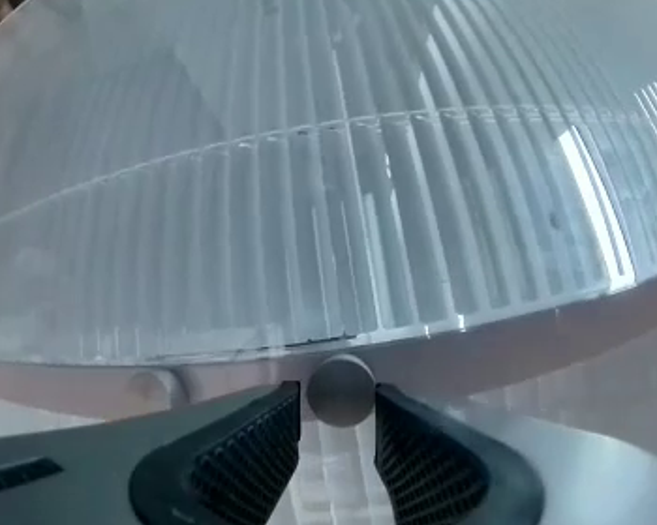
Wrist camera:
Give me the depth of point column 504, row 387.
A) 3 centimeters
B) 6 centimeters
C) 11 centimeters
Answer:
C
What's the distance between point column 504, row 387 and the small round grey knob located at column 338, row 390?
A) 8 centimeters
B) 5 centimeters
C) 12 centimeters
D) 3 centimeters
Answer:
A
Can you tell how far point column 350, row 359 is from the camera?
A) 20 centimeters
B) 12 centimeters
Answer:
B
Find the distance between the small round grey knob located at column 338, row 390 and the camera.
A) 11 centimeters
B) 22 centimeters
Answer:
A
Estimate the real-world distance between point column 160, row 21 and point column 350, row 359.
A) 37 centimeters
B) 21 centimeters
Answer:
A
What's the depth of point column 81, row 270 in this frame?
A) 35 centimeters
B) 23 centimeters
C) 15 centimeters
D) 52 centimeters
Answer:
C
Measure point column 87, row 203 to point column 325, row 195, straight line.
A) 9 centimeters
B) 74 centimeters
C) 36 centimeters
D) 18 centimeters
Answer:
D
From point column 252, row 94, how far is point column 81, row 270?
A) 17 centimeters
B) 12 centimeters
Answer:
A
